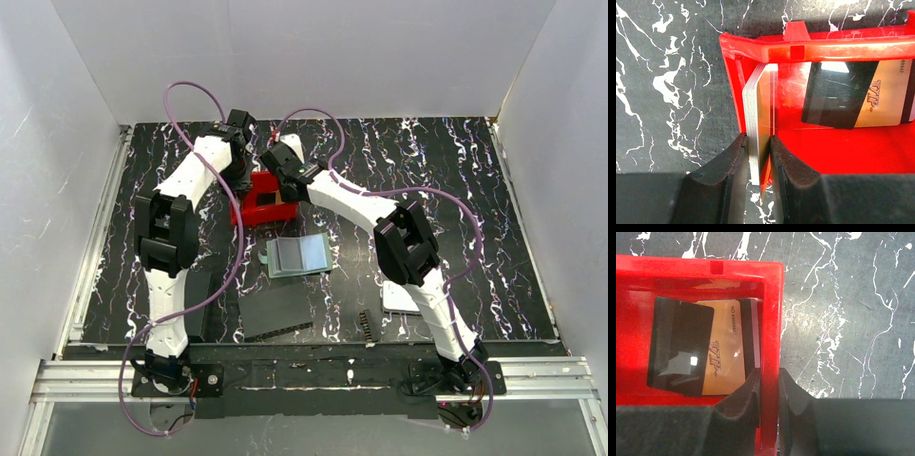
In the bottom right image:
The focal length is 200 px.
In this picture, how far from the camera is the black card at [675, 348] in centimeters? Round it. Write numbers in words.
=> Nineteen centimetres
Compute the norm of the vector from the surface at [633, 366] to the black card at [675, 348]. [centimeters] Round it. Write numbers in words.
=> Four centimetres
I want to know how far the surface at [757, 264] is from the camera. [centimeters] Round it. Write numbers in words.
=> Eleven centimetres
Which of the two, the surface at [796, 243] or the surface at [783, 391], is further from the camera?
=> The surface at [796, 243]
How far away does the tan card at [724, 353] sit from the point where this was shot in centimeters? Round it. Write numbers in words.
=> Nineteen centimetres
